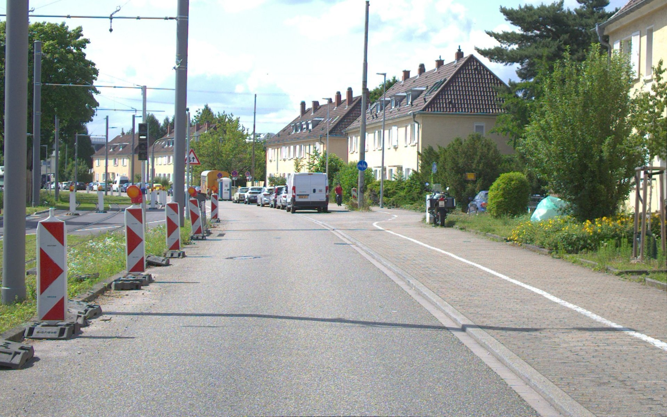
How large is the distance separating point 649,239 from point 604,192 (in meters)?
4.83

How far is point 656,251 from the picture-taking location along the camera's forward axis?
21.2 metres

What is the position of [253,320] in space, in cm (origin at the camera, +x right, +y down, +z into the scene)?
(-86, 127, 1318)

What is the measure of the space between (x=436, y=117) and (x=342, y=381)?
68146 millimetres

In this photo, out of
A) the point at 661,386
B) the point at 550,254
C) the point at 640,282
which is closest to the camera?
the point at 661,386

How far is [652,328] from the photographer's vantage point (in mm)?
12742

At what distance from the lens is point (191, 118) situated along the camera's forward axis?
138 feet

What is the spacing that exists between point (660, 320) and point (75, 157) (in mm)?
6724

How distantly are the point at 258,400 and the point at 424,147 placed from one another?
70880 millimetres

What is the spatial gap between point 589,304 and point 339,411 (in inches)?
308

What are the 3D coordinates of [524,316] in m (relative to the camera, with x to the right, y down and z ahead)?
(2.24, 1.29, 13.80)

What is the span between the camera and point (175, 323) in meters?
12.6

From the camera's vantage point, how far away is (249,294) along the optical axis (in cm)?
1614

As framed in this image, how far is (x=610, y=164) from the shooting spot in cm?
2680

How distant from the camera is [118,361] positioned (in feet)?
33.6

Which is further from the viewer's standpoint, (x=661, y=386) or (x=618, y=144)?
(x=618, y=144)

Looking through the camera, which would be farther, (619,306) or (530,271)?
(530,271)

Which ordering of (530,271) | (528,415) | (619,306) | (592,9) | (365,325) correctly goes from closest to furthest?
(528,415)
(365,325)
(619,306)
(530,271)
(592,9)

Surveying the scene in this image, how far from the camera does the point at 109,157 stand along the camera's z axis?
12.3m

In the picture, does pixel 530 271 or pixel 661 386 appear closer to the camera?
pixel 661 386

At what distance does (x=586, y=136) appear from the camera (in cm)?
2666

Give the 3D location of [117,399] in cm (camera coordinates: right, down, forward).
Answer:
(-152, 138, 847)

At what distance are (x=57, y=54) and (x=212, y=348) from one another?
2720 inches
